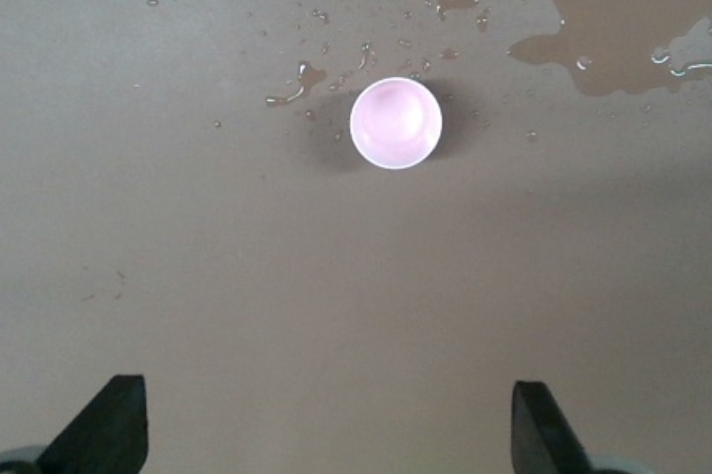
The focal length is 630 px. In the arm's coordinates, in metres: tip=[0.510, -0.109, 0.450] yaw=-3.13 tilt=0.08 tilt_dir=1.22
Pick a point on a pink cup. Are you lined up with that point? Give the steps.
Pink cup: at (394, 116)
Going straight down, the gripper lands at: (372, 168)
Offset right in the picture ≈ 0.022 m
Offset up in the picture ≈ 0.052 m
Picture right, in the arm's axes = (cos(yaw), sin(yaw)) = (cos(-3.13), sin(-3.13)) = (-1.000, -0.012)
Picture up, in the arm's axes = (-sin(yaw), cos(yaw)) = (0.012, -1.000)
Move = offset right * picture right + offset up * picture up = 0.022 * (-1.000, -0.012) + 0.052 * (0.012, -1.000) = (-0.021, -0.052) m
New position = tip + move = (0.510, -0.109) + (-0.021, -0.052) = (0.489, -0.161) m
Length of the move = sqrt((-0.021)^2 + (-0.052)^2) = 0.056 m
Lined up (within 0.02 m)? 0.056 >= 0.02, so no
